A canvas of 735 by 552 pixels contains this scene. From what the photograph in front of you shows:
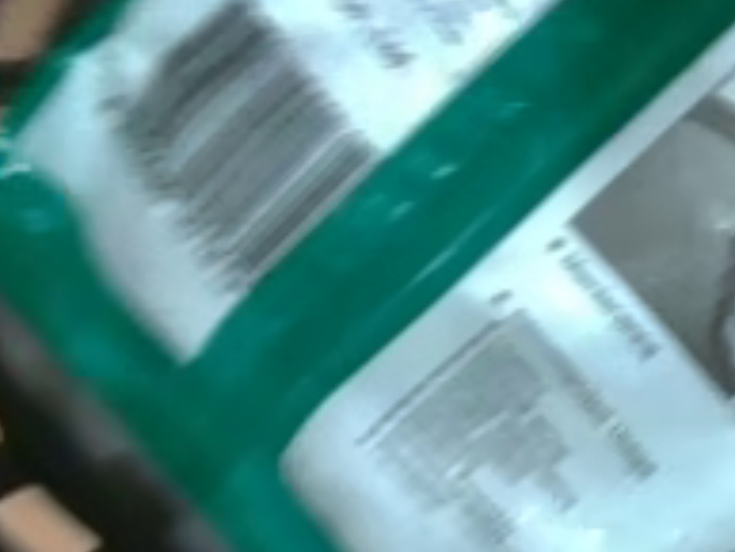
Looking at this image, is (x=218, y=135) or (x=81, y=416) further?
(x=81, y=416)

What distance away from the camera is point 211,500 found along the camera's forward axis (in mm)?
203

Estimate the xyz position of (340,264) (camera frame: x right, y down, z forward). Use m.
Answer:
(-0.003, -0.002, 0.188)

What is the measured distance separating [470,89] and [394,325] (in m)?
0.04

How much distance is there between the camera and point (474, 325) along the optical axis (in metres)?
0.18

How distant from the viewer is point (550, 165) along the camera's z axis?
17.6 cm

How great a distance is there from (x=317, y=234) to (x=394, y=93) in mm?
24

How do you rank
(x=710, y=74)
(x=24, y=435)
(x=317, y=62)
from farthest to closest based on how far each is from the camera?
(x=24, y=435) > (x=317, y=62) > (x=710, y=74)

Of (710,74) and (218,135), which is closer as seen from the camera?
(710,74)

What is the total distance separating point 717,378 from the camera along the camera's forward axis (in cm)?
16.8

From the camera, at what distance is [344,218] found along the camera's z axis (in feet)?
0.62

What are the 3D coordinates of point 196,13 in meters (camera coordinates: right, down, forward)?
(-0.025, -0.040, 0.199)

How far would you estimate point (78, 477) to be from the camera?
269mm

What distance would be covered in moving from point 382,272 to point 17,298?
0.213 feet

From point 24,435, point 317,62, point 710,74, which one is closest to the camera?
point 710,74

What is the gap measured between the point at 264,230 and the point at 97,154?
0.03 metres

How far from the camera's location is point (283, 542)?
0.645ft

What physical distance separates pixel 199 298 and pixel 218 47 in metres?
0.04

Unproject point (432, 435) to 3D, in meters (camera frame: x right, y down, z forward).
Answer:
(0.010, 0.024, 0.184)

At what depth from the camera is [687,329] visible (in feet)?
0.56

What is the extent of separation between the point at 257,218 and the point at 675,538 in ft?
0.26

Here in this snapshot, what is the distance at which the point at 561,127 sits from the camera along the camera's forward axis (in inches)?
6.90

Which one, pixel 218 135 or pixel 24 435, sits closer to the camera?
pixel 218 135
